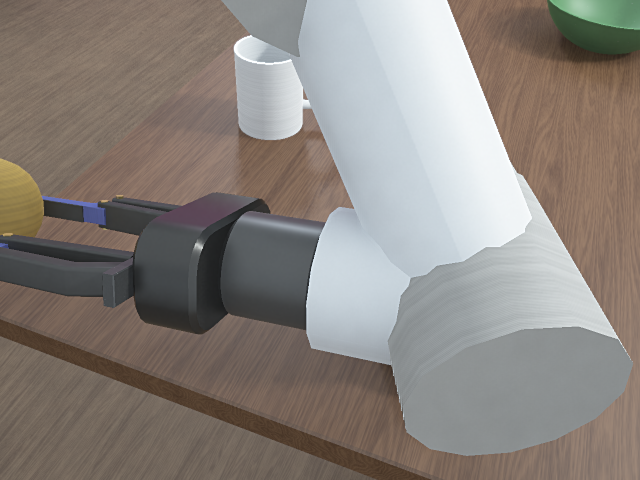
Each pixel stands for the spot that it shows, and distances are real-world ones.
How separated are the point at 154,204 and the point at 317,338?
0.15 metres

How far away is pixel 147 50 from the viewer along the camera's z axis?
213.0 centimetres

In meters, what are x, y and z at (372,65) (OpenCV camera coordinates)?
(0.020, -0.065, 0.222)

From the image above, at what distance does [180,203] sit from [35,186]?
0.22 m

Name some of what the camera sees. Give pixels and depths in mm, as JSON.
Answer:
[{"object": "mug", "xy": [267, 91], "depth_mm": 602}]

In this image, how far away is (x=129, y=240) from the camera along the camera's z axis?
51.8cm

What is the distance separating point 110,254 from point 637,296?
42.3 centimetres

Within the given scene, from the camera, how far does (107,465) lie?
1.00 meters

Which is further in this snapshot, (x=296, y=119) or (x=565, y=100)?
(x=565, y=100)

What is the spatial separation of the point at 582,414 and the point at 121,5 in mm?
2568

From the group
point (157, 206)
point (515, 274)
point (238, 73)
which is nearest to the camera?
point (515, 274)

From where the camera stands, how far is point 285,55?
25.34 inches

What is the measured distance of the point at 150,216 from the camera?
341mm

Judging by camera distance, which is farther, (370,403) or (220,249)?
(370,403)

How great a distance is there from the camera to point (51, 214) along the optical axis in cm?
36.2

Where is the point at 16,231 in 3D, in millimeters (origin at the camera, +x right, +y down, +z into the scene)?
(-166, -5, 324)

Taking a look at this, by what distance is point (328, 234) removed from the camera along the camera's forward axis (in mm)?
257

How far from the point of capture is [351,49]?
223 millimetres
